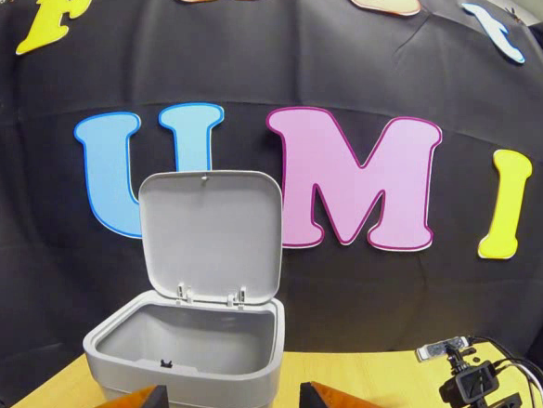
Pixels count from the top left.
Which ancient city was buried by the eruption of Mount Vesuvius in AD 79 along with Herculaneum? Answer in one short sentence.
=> Pompeii was buried along with Herculaneum.
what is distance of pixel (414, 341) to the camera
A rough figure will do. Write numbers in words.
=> twenty-six inches
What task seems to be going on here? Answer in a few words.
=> Handling a small lidded bin
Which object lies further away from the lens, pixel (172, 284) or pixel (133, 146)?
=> pixel (133, 146)
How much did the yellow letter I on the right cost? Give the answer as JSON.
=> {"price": null, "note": "The photo can't show what it cost."}
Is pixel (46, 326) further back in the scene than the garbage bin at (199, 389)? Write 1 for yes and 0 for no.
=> 1
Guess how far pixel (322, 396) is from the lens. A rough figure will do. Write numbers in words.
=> four inches
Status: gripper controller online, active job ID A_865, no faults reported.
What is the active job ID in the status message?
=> The active job ID is A_865.
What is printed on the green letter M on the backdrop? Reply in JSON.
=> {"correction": "The letter M is pink, not green, and nothing appears to be printed on it."}
